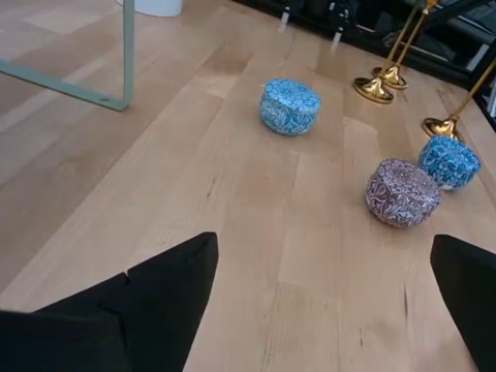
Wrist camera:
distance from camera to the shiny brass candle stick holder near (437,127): 49.0 cm
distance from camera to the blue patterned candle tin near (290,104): 33.7 cm
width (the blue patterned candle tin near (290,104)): 6.0 cm
